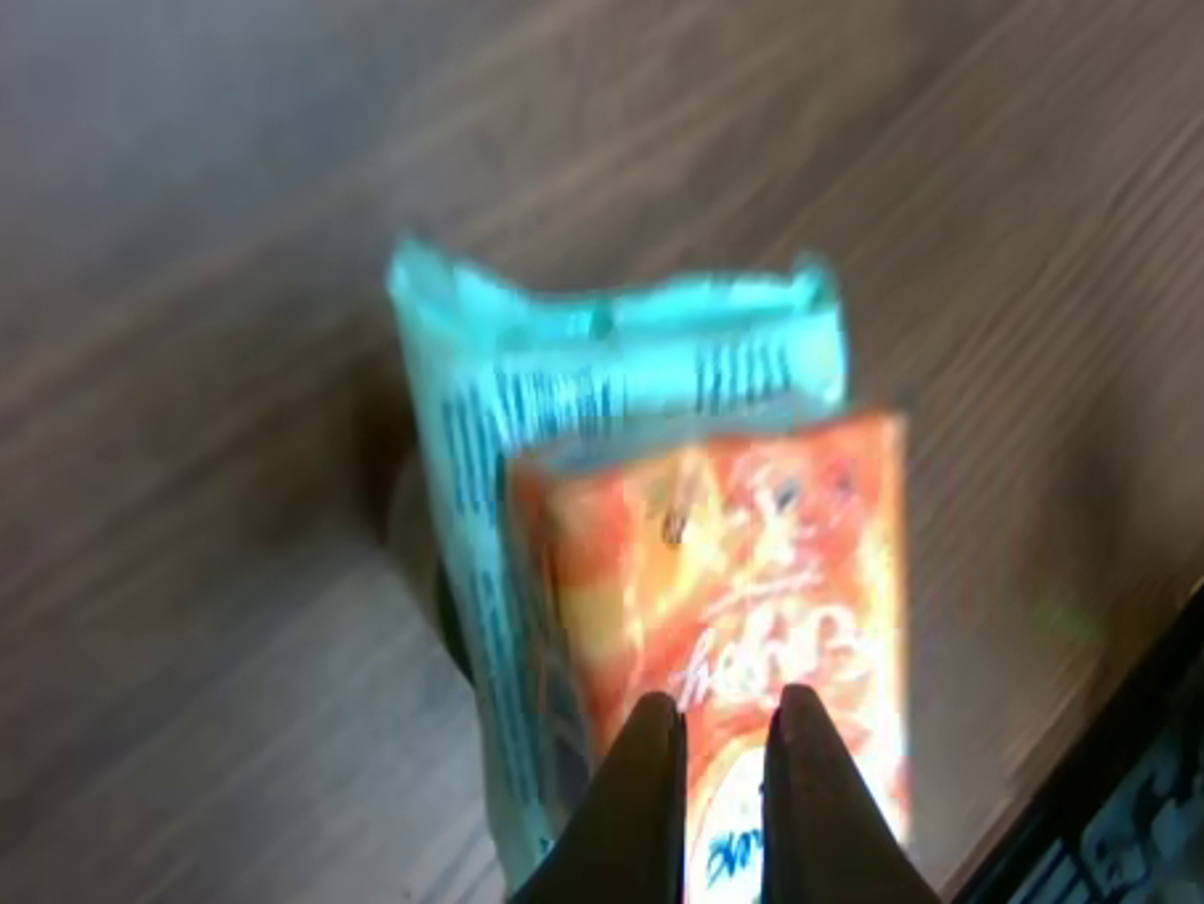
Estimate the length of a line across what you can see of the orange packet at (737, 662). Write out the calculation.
True size ≈ 5.7 cm
Endpoints: (539, 683), (906, 645)
Size in the image = √((906 - 539)² + (683 - 645)²) = 369 px
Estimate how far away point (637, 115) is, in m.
0.237
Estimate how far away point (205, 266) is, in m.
0.192
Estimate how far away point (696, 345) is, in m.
0.137
